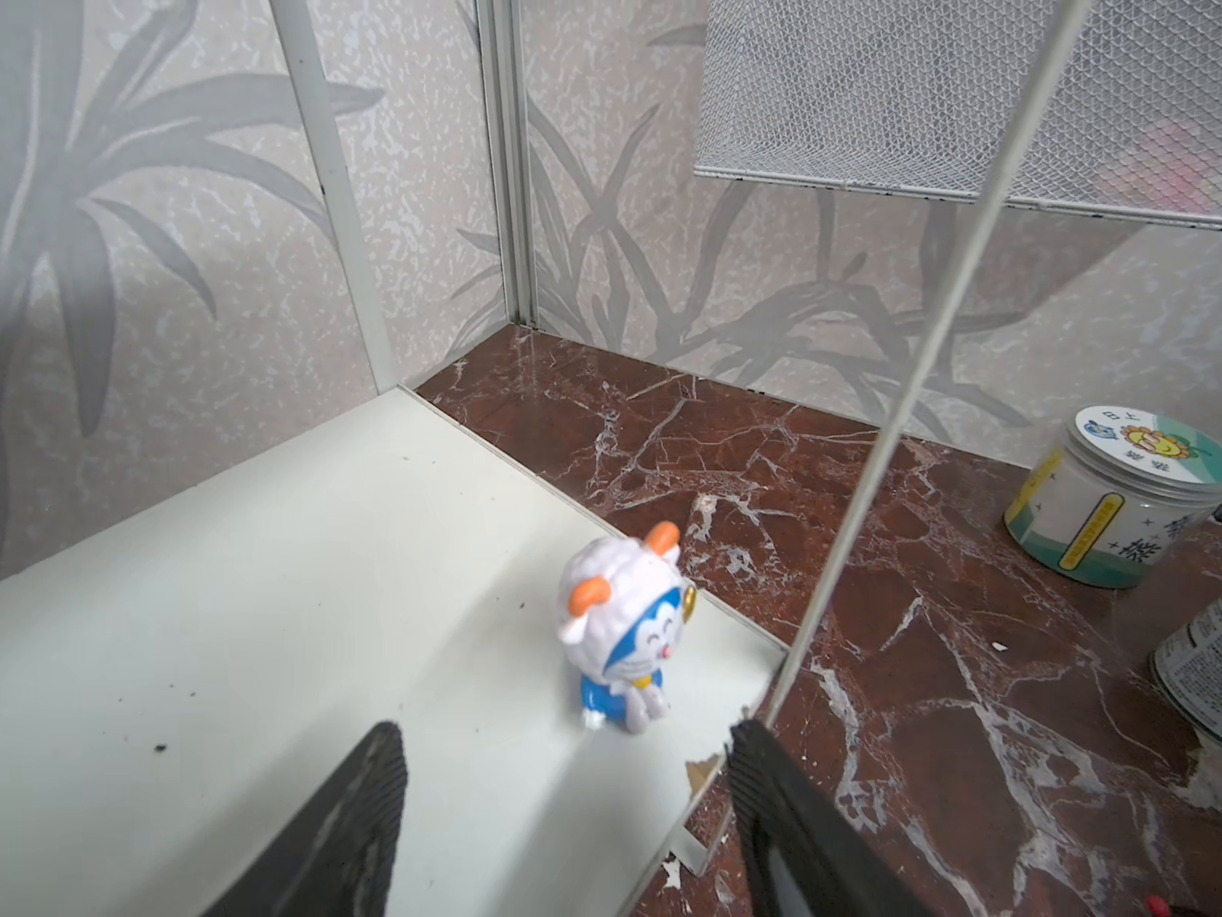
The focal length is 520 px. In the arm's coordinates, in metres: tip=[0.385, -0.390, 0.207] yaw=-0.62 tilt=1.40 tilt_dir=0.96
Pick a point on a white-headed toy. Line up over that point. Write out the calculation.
White-headed toy: pixel (624, 600)
Where the gripper would land: (570, 827)
Offset right in the picture ≈ 0.013 m
Offset up in the picture ≈ 0.024 m
Picture right, in the arm's axes = (cos(yaw), sin(yaw)) = (cos(-0.62), sin(-0.62)) = (0.814, -0.581)
Picture up, in the arm's axes = (-sin(yaw), cos(yaw)) = (0.581, 0.814)
Move = offset right * picture right + offset up * picture up = 0.013 * (0.814, -0.581) + 0.024 * (0.581, 0.814) = (0.025, 0.012) m
Target = tip + move = (0.385, -0.390) + (0.025, 0.012) = (0.410, -0.378) m
Distance to move = sqrt(0.025^2 + 0.012^2) = 0.028 m
Lined up already (within 0.02 m)? 0.028 >= 0.02, so no
